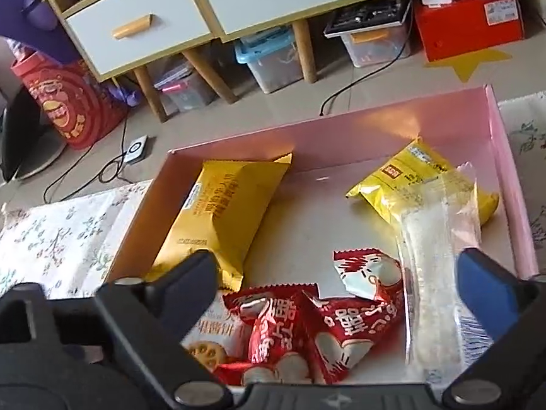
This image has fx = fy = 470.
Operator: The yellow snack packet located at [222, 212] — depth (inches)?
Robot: 11.3 in
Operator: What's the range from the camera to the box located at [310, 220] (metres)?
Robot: 0.319 m
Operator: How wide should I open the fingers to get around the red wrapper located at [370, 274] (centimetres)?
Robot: 3.1 cm
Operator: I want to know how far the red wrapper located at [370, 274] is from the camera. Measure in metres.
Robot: 0.224 m
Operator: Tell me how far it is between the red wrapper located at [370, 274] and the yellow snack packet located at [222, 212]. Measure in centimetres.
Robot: 11.0 cm
